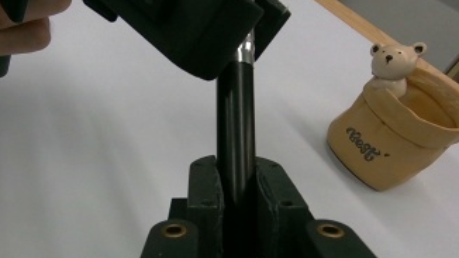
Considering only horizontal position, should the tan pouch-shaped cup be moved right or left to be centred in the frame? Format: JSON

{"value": "left"}

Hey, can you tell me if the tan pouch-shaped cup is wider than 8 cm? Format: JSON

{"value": true}

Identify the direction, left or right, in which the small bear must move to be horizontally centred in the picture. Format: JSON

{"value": "left"}

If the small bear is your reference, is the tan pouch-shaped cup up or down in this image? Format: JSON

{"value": "down"}

